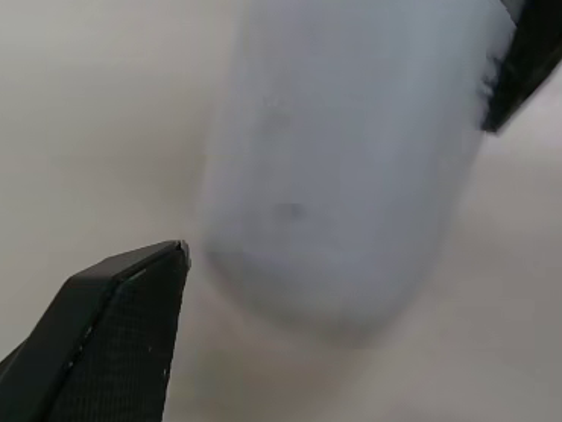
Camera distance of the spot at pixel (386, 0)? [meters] 0.108 meters
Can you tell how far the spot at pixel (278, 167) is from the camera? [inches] 4.4 inches
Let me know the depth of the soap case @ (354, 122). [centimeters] 11.0 centimeters
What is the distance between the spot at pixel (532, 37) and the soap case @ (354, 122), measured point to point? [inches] 1.9 inches
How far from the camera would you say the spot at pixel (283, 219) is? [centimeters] 11.2 centimeters
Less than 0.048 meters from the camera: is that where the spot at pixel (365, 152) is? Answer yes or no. no
